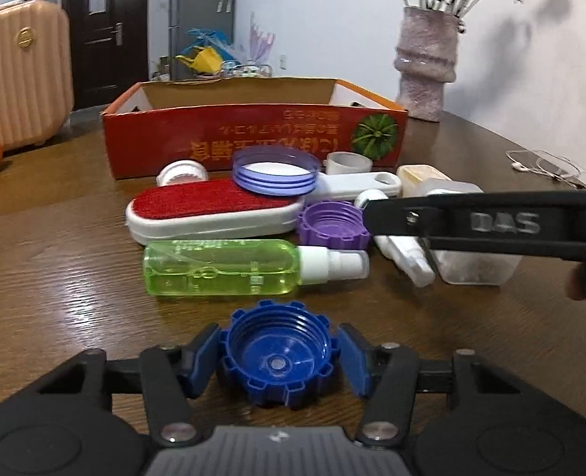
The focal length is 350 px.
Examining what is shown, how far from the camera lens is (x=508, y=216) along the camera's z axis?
0.091 meters

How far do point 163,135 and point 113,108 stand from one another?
0.229 ft

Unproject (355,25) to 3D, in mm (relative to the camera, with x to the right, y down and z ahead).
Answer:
(252, -834, 1159)

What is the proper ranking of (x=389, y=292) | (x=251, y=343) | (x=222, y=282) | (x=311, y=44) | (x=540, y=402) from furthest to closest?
(x=311, y=44), (x=389, y=292), (x=222, y=282), (x=251, y=343), (x=540, y=402)

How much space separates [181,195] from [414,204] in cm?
17.1

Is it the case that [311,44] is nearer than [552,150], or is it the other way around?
[552,150]

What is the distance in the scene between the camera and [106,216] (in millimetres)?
265

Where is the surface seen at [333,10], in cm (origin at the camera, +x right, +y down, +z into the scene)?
(18.6, -99.8, 127.1)

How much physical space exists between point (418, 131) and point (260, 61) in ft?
6.276

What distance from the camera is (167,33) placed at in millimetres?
3775

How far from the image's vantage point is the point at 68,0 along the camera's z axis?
292.9 centimetres

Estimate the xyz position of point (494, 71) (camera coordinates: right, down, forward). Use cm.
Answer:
(48.7, -40.1, 65.9)

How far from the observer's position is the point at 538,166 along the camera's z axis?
0.517 metres

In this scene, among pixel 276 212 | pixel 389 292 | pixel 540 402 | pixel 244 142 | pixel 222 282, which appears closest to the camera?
pixel 540 402

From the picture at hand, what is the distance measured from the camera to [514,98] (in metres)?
0.632

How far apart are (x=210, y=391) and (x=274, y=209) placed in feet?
0.441

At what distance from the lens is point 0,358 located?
13.5 cm

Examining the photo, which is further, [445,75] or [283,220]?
[445,75]

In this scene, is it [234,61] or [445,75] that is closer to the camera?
[445,75]

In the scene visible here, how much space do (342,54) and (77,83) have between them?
406.1 cm

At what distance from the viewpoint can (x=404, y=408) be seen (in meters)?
0.066

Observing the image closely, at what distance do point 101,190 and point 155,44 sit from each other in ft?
15.150

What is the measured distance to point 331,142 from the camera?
359mm
